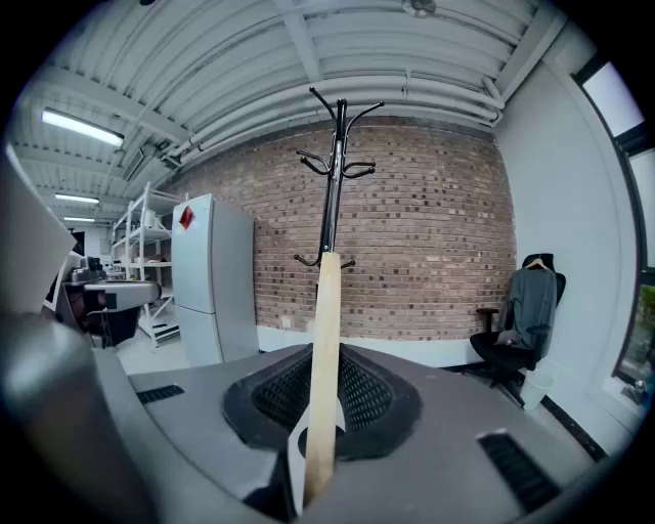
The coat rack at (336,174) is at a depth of 49.1 cm.
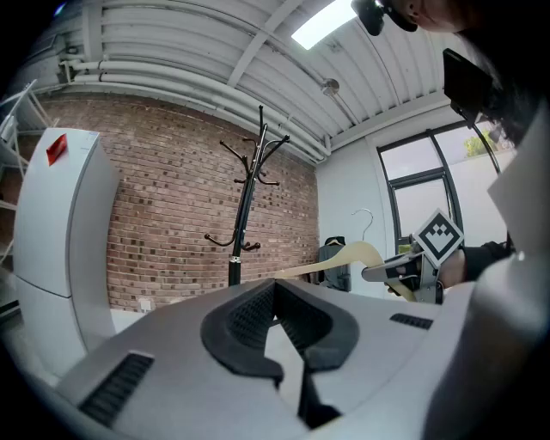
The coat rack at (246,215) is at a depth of 54.3 cm.
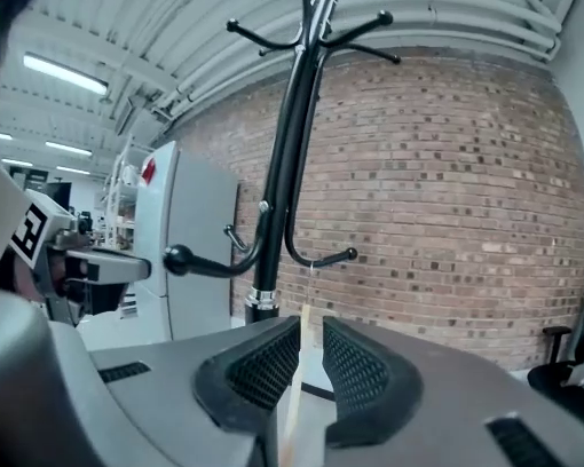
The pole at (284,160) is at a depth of 20.4 cm.
